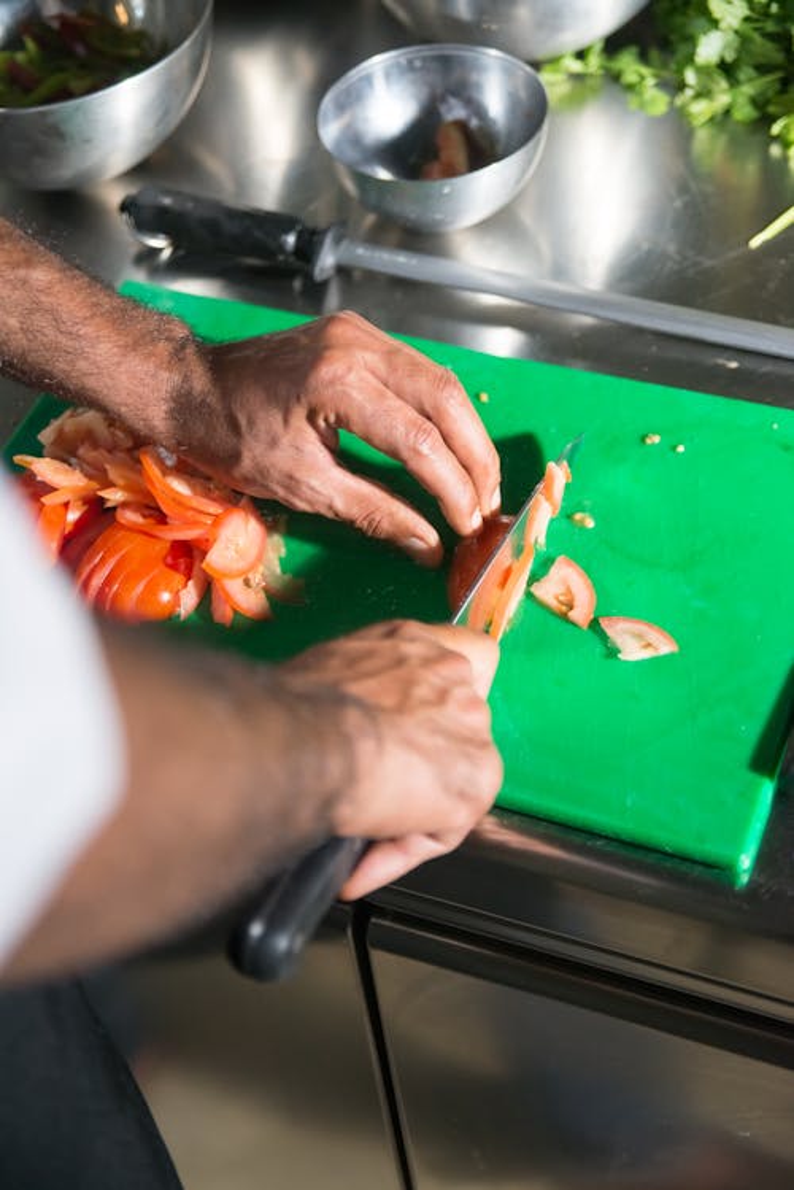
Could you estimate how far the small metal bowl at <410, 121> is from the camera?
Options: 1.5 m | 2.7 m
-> 1.5 m
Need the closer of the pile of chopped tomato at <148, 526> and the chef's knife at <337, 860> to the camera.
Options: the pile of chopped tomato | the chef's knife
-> the chef's knife
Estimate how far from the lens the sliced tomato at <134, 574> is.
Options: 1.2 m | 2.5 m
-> 1.2 m
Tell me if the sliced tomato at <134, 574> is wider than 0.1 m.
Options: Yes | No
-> No
